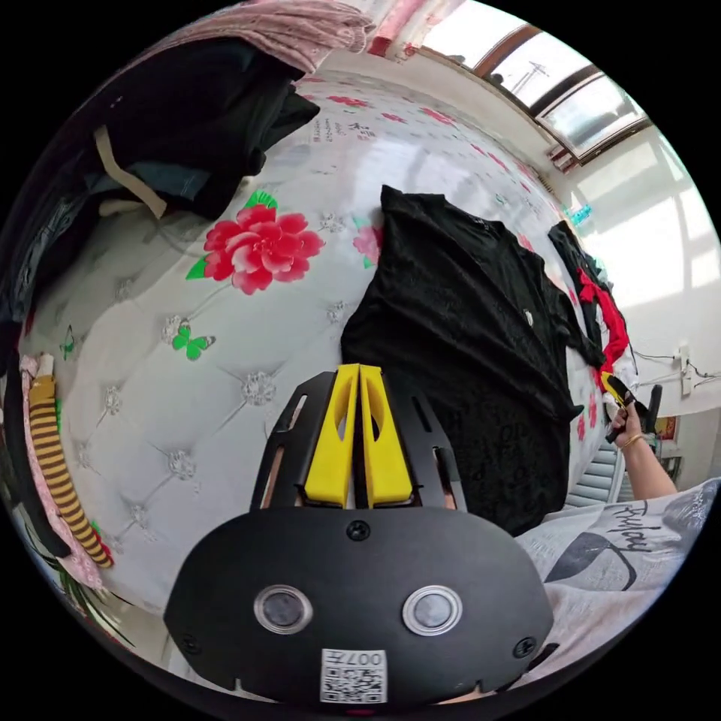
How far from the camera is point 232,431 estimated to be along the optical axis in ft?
0.667

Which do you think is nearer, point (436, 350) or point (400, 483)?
point (400, 483)

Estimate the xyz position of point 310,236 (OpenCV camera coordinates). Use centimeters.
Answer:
(-7.5, -18.8, 26.8)

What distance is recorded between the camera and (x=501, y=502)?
0.290 m

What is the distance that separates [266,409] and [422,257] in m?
0.313

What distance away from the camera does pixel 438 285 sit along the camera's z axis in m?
0.306

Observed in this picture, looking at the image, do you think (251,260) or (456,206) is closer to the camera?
(251,260)

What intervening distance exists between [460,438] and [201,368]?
1.165 feet

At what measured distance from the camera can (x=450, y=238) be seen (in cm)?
31.3

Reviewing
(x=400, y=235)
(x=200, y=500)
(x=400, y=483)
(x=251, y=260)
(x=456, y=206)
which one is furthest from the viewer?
(x=456, y=206)

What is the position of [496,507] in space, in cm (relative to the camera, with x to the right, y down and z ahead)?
(24.5, 25.7, 28.6)

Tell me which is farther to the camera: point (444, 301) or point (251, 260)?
point (444, 301)

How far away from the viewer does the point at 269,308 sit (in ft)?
0.777

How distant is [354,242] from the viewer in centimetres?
28.7

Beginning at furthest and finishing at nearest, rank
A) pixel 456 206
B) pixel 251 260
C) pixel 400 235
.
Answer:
1. pixel 456 206
2. pixel 400 235
3. pixel 251 260

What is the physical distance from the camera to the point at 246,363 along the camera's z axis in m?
0.220

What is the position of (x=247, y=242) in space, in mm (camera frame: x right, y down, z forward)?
(-160, -174, 239)

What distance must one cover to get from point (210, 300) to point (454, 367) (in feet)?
1.125

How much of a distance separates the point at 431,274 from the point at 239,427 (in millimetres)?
340

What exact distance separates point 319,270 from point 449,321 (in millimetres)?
202

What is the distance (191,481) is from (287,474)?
231mm

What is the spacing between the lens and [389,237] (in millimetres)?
287

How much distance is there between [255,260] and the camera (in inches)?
9.45
